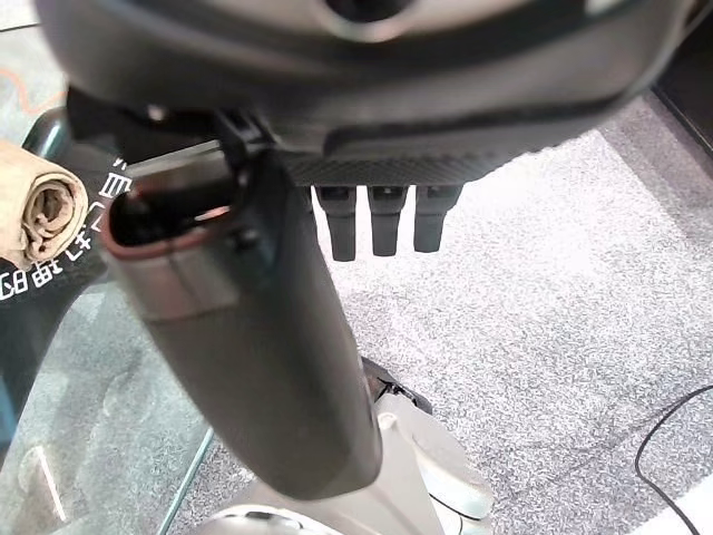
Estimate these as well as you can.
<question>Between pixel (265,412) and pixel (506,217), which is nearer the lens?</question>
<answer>pixel (265,412)</answer>
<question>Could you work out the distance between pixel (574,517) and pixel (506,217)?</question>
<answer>about 51.3 centimetres</answer>
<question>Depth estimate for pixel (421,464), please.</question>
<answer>about 24.3 centimetres</answer>
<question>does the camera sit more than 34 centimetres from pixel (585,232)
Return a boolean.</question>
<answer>true</answer>
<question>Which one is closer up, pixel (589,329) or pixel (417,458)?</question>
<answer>pixel (417,458)</answer>
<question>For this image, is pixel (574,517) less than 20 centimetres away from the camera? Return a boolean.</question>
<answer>false</answer>
